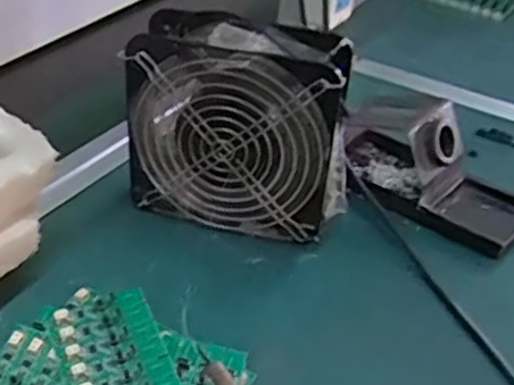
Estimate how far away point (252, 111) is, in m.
0.510
